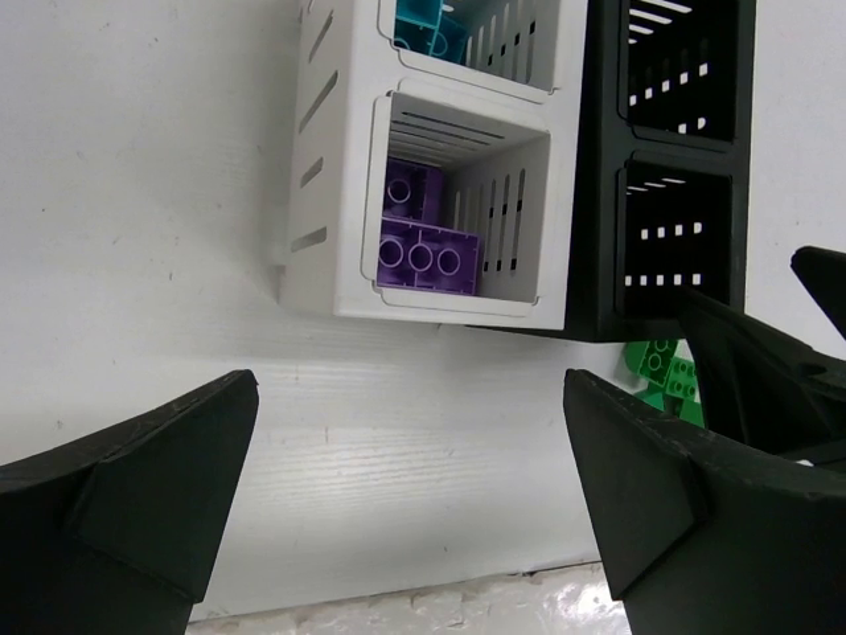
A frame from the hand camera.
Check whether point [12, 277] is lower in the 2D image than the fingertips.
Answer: no
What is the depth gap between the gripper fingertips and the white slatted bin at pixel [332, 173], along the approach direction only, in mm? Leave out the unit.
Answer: 89
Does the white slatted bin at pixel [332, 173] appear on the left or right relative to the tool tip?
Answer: left
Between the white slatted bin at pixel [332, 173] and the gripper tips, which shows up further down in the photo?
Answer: the gripper tips
